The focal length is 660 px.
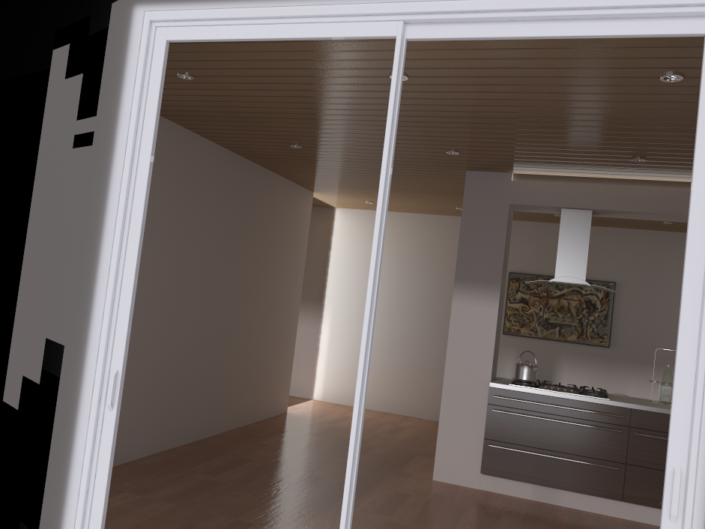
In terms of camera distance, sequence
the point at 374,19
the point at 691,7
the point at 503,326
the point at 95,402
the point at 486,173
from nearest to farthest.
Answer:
the point at 691,7 < the point at 374,19 < the point at 95,402 < the point at 486,173 < the point at 503,326

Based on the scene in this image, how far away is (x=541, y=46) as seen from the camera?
2992 millimetres

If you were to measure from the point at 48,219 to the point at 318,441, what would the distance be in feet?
14.3

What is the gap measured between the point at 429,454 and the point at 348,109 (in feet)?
12.6

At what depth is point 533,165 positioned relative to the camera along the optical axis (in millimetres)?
5374

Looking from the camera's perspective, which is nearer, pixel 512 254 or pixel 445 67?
pixel 445 67

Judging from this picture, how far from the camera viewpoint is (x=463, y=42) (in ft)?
10.0

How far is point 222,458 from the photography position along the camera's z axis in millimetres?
5622

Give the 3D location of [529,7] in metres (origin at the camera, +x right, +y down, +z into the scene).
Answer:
(0.62, -0.90, 2.34)

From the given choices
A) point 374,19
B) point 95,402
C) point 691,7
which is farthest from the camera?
point 95,402

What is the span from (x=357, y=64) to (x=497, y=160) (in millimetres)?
2164

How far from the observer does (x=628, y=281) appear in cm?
808

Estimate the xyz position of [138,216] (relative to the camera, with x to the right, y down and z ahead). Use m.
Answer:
(-0.91, -0.20, 2.81)

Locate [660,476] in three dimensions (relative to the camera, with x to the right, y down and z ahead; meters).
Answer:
(2.36, 1.62, 5.10)

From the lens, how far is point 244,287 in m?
6.71

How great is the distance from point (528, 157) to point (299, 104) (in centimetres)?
187

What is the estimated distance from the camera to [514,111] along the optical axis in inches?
157

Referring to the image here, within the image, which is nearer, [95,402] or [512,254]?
[95,402]

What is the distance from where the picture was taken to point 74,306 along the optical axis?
9.32 feet

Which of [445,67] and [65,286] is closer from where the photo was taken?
[65,286]

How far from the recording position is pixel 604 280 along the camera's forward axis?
817 centimetres

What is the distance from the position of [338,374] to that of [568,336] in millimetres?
3072

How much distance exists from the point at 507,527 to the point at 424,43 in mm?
3372
